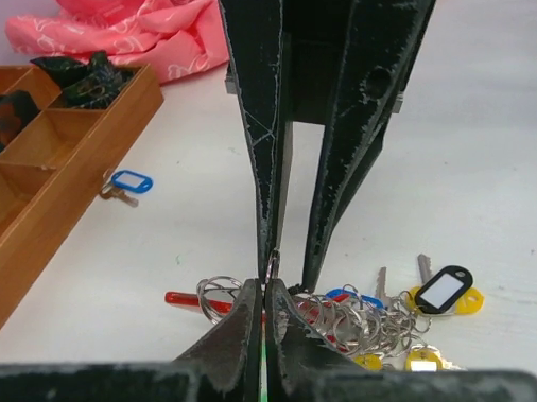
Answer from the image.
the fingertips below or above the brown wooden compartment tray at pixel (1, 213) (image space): below
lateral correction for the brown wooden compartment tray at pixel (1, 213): left: 10.3 inches
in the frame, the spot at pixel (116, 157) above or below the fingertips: above
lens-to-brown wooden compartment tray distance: 16.0 inches
